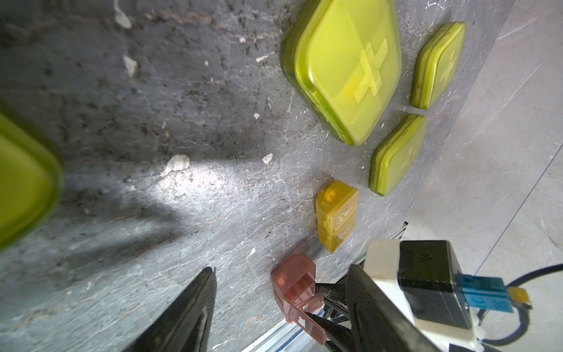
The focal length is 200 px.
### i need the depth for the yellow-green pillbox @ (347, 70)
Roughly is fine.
I'd say 4 in.

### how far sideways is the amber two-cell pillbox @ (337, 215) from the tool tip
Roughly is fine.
From here, 2 in to the right.

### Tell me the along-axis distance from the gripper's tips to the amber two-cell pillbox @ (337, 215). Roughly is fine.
Still 3 in.

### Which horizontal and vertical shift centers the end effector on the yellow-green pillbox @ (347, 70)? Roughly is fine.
You'd go 1 in to the right and 3 in up.

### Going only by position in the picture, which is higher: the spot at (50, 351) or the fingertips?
In the picture, the fingertips appear higher than the spot at (50, 351).

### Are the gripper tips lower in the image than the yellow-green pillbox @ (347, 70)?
Yes.

